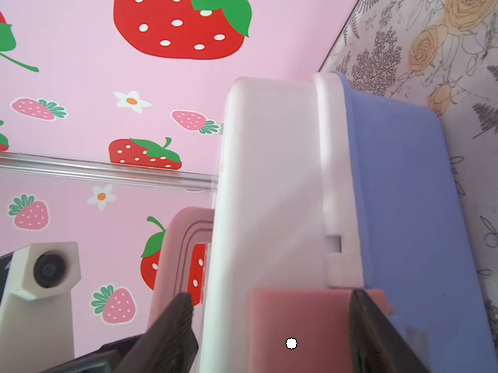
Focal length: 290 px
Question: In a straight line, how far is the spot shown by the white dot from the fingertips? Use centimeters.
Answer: 1.3 centimetres.

